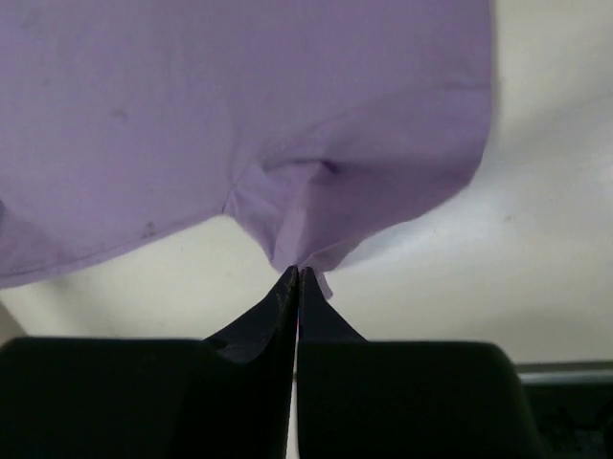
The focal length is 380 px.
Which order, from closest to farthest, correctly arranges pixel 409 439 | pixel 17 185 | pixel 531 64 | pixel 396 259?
1. pixel 409 439
2. pixel 531 64
3. pixel 396 259
4. pixel 17 185

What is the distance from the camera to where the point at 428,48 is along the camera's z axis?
206mm

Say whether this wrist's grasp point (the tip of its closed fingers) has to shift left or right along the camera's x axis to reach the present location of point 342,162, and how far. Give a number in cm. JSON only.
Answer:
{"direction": "right", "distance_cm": 2.4}

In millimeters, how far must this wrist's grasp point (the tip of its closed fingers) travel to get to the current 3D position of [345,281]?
164

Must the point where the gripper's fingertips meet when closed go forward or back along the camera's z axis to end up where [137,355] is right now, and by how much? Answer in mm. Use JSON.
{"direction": "back", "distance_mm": 116}

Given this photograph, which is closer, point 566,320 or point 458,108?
point 458,108

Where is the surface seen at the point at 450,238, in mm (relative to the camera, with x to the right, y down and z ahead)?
(92, 8, 254)

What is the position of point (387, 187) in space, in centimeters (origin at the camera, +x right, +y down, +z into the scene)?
(4.8, -2.6, 24.8)

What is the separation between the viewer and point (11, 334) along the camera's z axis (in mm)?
686

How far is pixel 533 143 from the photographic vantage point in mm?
208

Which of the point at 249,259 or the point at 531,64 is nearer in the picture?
the point at 531,64

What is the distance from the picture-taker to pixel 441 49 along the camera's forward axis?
0.670 feet

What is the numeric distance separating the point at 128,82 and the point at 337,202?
0.199 metres

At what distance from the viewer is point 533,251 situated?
0.235 m

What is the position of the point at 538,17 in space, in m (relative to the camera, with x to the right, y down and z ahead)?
(0.110, -0.103, 0.182)

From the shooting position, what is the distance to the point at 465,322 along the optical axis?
0.279 m

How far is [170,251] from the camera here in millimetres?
385

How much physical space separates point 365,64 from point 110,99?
0.227 metres

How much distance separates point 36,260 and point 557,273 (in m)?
0.597

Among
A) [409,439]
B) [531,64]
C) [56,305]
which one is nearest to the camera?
[409,439]

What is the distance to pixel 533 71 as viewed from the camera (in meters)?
0.193

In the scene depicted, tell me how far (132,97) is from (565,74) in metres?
0.304

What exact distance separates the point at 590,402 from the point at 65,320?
2.142 feet

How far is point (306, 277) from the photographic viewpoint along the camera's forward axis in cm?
13.1

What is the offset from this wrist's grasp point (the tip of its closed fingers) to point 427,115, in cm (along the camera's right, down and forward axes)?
(7.2, -8.5, 7.0)

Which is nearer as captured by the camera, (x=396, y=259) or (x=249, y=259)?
(x=396, y=259)

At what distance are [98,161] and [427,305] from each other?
0.331 metres
